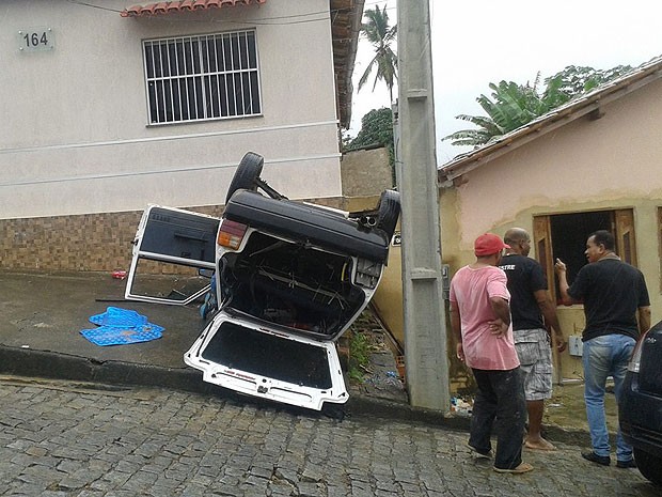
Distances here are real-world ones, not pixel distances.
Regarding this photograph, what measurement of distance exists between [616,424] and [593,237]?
7.76 ft

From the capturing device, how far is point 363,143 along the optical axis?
31.5 meters

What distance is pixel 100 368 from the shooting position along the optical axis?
575cm

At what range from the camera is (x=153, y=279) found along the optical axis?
32.3ft

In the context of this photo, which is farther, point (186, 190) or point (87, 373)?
point (186, 190)

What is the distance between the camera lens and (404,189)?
6082 mm

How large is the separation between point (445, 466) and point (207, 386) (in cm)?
213

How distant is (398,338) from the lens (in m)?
9.45

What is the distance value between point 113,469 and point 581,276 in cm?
356

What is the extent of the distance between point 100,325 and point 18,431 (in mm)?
2607

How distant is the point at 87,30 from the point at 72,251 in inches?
135

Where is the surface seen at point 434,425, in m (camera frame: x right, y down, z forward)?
(0.90, 1.55, 5.89)

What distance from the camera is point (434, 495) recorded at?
13.5 ft

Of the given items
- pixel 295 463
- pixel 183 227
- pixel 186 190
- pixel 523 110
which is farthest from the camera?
pixel 523 110

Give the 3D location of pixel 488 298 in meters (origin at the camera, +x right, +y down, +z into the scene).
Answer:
(1.04, 0.33, 4.46)

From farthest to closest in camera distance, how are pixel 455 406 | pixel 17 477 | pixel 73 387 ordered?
1. pixel 455 406
2. pixel 73 387
3. pixel 17 477

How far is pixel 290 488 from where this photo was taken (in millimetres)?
3982

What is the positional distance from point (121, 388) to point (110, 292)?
340cm

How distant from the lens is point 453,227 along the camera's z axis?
8.48 m

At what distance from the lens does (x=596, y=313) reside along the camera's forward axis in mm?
5039

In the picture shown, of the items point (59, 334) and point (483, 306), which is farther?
point (59, 334)

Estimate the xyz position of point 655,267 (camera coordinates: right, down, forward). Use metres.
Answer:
(4.05, 0.24, 8.41)

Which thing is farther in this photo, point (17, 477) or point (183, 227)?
point (183, 227)
